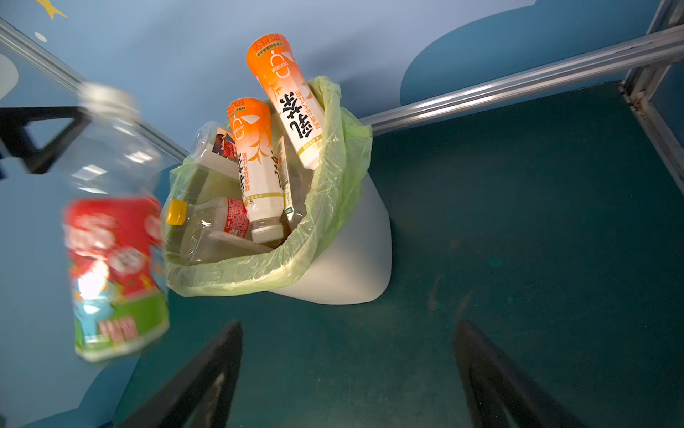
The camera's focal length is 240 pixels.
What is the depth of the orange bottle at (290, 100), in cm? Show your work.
True size ≈ 4.7 cm
Edges: (276, 109), (310, 90)
Size in pixels = √((310 − 276)² + (109 − 90)²) = 39 px
Depth = focal length × true size / size in pixels = 240 × 4.7 / 39 = 28.9 cm
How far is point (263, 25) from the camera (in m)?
0.461
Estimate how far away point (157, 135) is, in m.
0.789
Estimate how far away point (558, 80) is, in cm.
41.1
